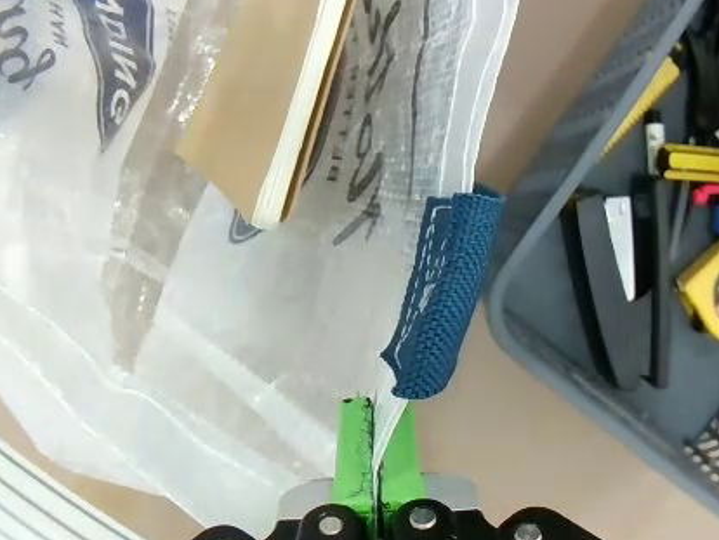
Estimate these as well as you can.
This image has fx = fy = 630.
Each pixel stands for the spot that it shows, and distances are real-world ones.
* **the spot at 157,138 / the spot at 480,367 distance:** 23 centimetres
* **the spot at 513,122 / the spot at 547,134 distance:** 2 centimetres
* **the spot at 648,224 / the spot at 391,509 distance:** 31 centimetres
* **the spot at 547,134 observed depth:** 35 centimetres
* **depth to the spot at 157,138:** 35 centimetres
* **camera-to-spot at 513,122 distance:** 35 centimetres
